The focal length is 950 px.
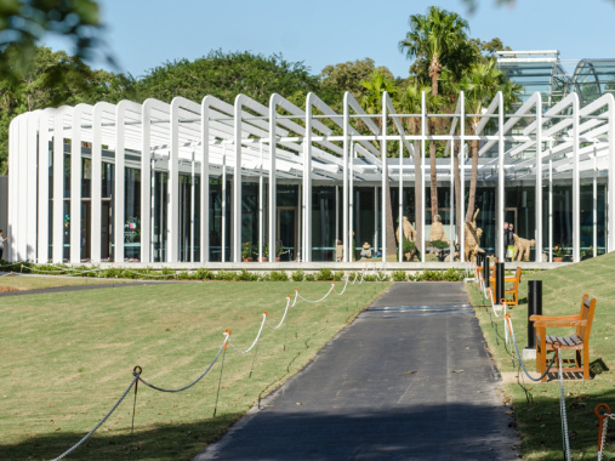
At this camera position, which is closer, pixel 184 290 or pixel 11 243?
pixel 184 290

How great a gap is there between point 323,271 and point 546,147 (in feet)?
60.8

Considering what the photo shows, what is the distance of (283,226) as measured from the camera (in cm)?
4488

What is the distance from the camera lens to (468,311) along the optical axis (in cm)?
1914

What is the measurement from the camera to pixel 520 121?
1800 inches

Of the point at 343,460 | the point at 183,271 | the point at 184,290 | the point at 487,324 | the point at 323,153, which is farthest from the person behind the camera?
the point at 323,153

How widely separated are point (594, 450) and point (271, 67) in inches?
2552

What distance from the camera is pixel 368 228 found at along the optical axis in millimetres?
45173

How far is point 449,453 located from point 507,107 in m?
39.1

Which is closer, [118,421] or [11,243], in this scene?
[118,421]

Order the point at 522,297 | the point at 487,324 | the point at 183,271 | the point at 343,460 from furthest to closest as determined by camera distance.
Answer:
the point at 183,271 > the point at 522,297 > the point at 487,324 > the point at 343,460

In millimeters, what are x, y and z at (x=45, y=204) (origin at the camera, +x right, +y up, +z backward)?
(-9784, 996, -36417)

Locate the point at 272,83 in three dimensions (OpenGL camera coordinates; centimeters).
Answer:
(-253, 1064, -6874)

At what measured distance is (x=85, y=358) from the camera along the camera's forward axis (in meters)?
15.1

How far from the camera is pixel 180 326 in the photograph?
60.1 feet

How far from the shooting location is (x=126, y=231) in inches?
1592

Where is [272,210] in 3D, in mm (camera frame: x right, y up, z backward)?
(-1184, 686, -32545)

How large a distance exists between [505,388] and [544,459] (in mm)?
3213

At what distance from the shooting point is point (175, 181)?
3188cm

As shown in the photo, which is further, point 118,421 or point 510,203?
point 510,203

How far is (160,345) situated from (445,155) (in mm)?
32396

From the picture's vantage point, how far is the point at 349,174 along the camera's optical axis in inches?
1323

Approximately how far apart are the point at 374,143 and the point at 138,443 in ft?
122
